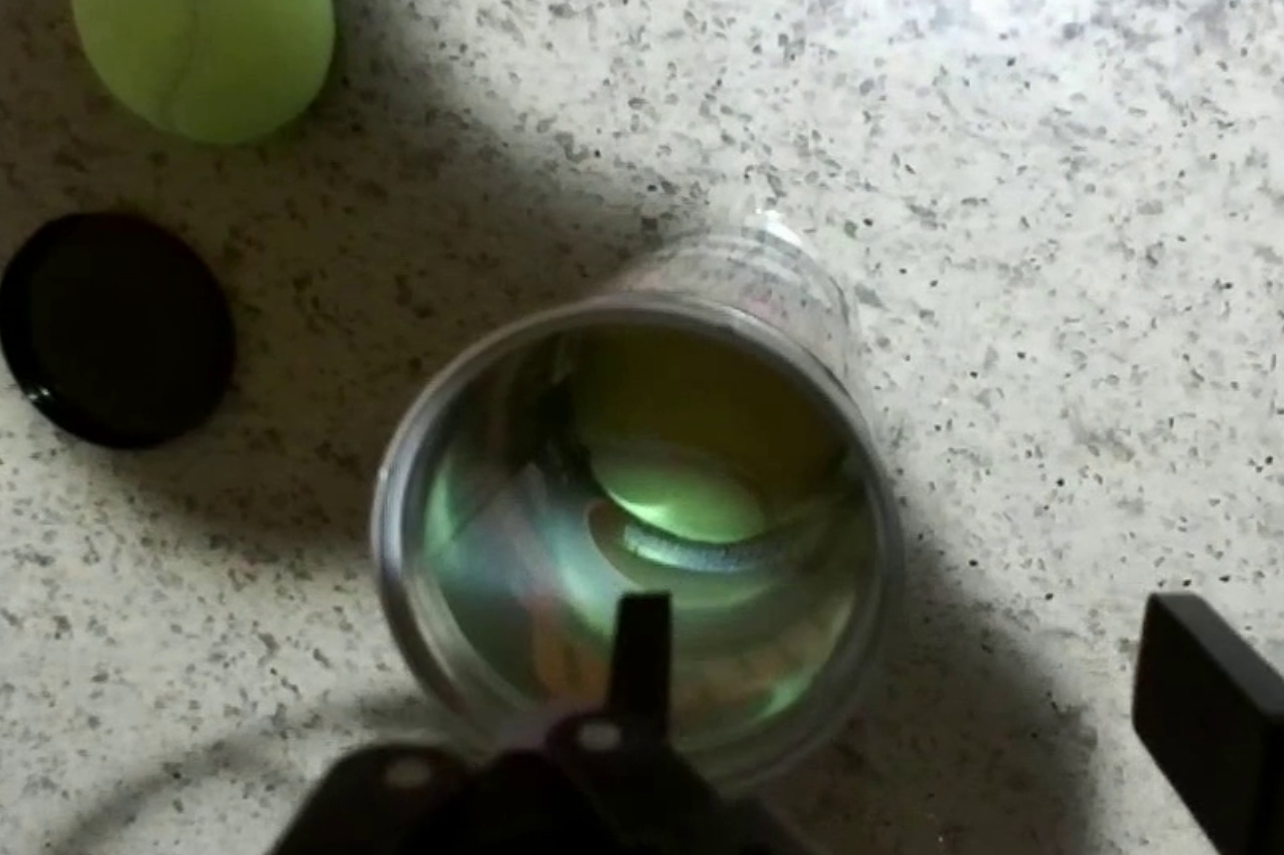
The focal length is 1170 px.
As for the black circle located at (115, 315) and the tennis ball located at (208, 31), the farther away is the black circle.
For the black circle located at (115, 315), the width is 7.7cm.
